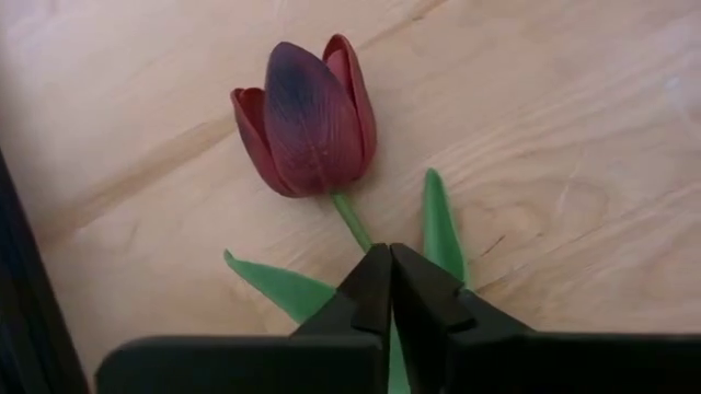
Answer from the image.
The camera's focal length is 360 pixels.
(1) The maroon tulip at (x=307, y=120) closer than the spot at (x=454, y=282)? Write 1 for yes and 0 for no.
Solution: 0
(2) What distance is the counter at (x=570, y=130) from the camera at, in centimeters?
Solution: The distance between the lens and the counter at (x=570, y=130) is 12.3cm.
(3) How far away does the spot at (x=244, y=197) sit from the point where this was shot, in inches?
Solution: From the viewpoint of this photo, the spot at (x=244, y=197) is 5.4in away.
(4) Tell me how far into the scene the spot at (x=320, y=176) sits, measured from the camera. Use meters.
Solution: The depth of the spot at (x=320, y=176) is 0.111m.
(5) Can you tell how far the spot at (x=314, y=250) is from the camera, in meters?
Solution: In this image, the depth of the spot at (x=314, y=250) is roughly 0.132m.
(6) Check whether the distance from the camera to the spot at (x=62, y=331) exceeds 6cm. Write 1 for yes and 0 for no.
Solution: 1
